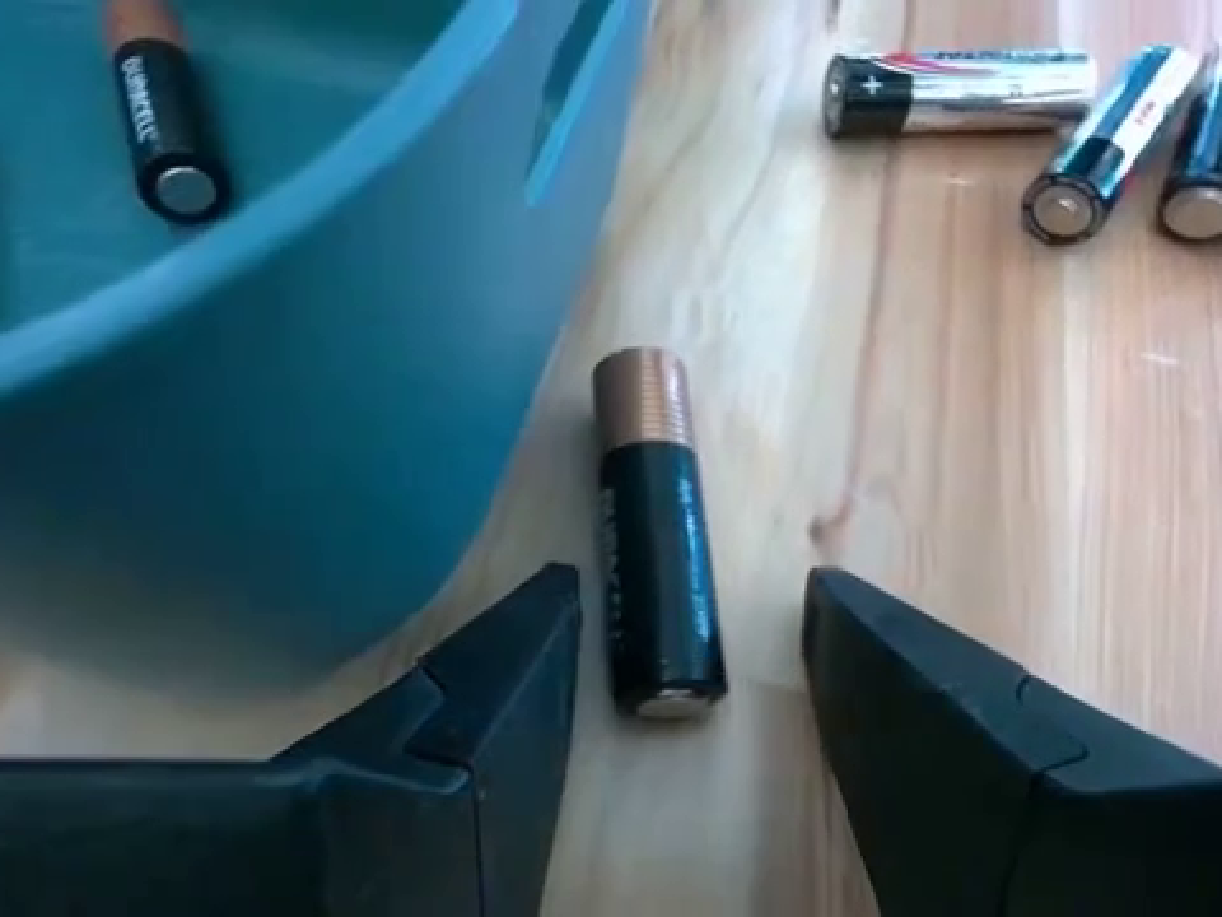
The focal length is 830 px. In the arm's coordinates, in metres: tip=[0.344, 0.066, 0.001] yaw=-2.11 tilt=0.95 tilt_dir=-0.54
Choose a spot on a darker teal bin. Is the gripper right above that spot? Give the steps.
Darker teal bin: at (154, 480)
Spot straight below the gripper: (699, 612)
Offset right in the picture ≈ -0.040 m
Offset up in the picture ≈ -0.016 m, ignoring height (the point only appears above the landing spot because of the viewpoint)
Picture right, in the arm's axes = (cos(yaw), sin(yaw)) = (cos(-2.11), sin(-2.11)) = (-0.513, -0.858)
Picture up, in the arm's axes = (-sin(yaw), cos(yaw)) = (0.858, -0.513)
Move = offset right · picture right + offset up · picture up = -0.040 · (-0.513, -0.858) + (-0.016) · (0.858, -0.513) = (0.007, 0.043) m
Goal = tip + move = (0.344, 0.066) + (0.007, 0.043) = (0.351, 0.109) m
Length of the move = √(0.007² + 0.043²) = 0.044 m
Lined up (within 0.02 m)? 0.044 ≥ 0.02, so no
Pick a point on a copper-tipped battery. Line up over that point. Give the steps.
Copper-tipped battery: at (670, 683)
Spot straight below the gripper: (699, 612)
Offset right in the picture ≈ -0.004 m
Offset up in the picture ≈ -0.012 m
Picture right, in the arm's axes = (cos(yaw), sin(yaw)) = (cos(-2.11), sin(-2.11)) = (-0.513, -0.858)
Picture up, in the arm's axes = (-sin(yaw), cos(yaw)) = (0.858, -0.513)
Move = offset right · picture right + offset up · picture up = -0.004 · (-0.513, -0.858) + (-0.012) · (0.858, -0.513) = (-0.008, 0.010) m
Goal = tip + move = (0.344, 0.066) + (-0.008, 0.010) = (0.336, 0.076) m
Length of the move = √((-0.008)² + 0.010²) = 0.013 m
Lined up before the move (within 0.02 m)? 0.013 < 0.02, so yes
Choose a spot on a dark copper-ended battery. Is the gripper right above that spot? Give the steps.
Dark copper-ended battery: at (184, 187)
Spot straight below the gripper: (699, 612)
Offset right in the picture ≈ -0.079 m
Offset up in the picture ≈ 0.064 m
Picture right, in the arm's axes = (cos(yaw), sin(yaw)) = (cos(-2.11), sin(-2.11)) = (-0.513, -0.858)
Picture up, in the arm's axes = (-sin(yaw), cos(yaw)) = (0.858, -0.513)
Move = offset right · picture right + offset up · picture up = -0.079 · (-0.513, -0.858) + 0.064 · (0.858, -0.513) = (0.095, 0.035) m
Goal = tip + move = (0.344, 0.066) + (0.095, 0.035) = (0.439, 0.101) m
Length of the move = √(0.095² + 0.035²) = 0.101 m
Lined up (within 0.02 m)? 0.101 ≥ 0.02, so no
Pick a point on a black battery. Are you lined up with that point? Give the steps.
Black battery: at (1070, 199)
Spot straight below the gripper: (699, 612)
Offset right in the picture ≈ 0.068 m
Offset up in the picture ≈ 0.072 m
Picture right, in the arm's axes = (cos(yaw), sin(yaw)) = (cos(-2.11), sin(-2.11)) = (-0.513, -0.858)
Picture up, in the arm's axes = (-sin(yaw), cos(yaw)) = (0.858, -0.513)
Move = offset right · picture right + offset up · picture up = 0.068 · (-0.513, -0.858) + 0.072 · (0.858, -0.513) = (0.027, -0.095) m
Goal = tip + move = (0.344, 0.066) + (0.027, -0.095) = (0.371, -0.029) m
Length of the move = √(0.027² + (-0.095)²) = 0.099 m
Lined up (within 0.02 m)? 0.099 ≥ 0.02, so no
